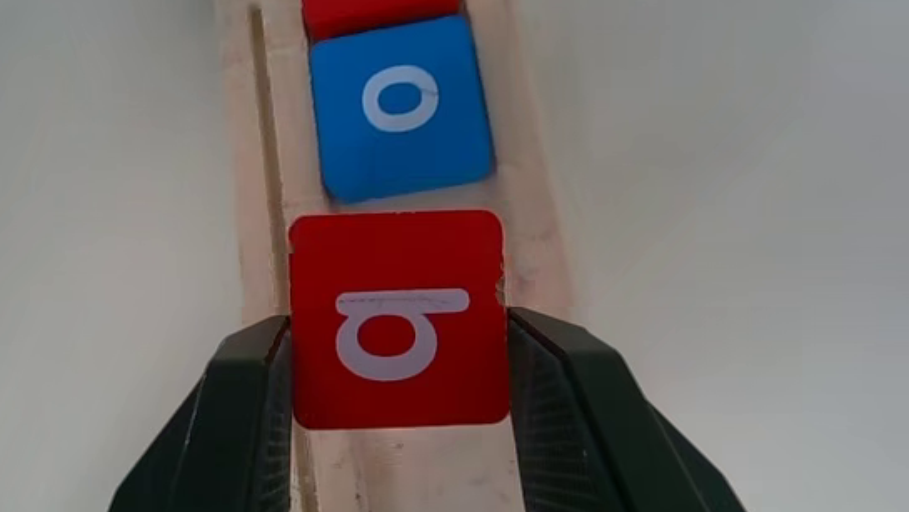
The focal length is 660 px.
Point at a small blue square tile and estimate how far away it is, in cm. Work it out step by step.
Pixel: (402, 125)
Opposite edges: (317, 125), (482, 95)
Size in the image = sqrt((482 - 317)^2 + (125 - 95)^2) = 168 px
Real size: about 3.1 cm
Depth = focal length * real size / size in the image = 660 * 3.1 / 168 = 12.2 cm
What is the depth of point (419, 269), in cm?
9.8
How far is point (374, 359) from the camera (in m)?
0.096
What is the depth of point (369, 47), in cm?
12.3
